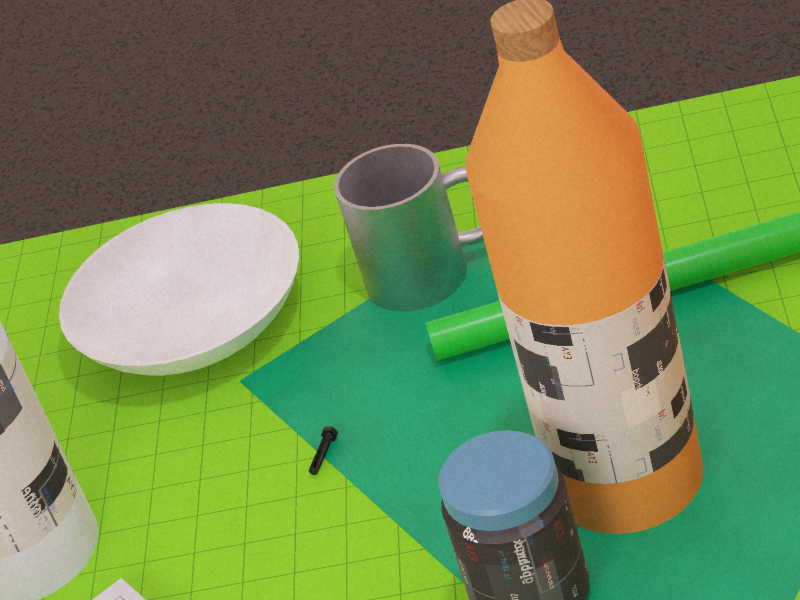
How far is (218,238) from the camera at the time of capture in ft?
4.325

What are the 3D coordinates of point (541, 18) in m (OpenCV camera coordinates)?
(0.066, -0.131, 0.884)

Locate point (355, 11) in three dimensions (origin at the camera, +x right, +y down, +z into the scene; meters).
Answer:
(-0.067, -0.434, 2.849)

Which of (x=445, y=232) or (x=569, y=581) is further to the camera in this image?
(x=445, y=232)

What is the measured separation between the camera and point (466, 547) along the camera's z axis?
97.0 cm

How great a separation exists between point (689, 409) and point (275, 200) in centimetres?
44.5

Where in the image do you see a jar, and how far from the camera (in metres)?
[512, 520], 0.951 metres

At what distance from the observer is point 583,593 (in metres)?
1.007

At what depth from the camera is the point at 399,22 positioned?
2794mm

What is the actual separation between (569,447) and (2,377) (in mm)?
314

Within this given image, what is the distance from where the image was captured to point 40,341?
1.313m

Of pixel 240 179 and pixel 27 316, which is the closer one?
pixel 27 316

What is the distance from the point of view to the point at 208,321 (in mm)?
1279

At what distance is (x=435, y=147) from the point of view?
2.524 m

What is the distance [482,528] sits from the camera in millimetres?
956

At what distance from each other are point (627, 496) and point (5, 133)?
195.5cm

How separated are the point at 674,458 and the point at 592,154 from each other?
0.207 meters

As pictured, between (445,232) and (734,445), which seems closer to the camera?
(734,445)

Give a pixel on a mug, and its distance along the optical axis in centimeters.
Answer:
[406, 232], 120.1 centimeters
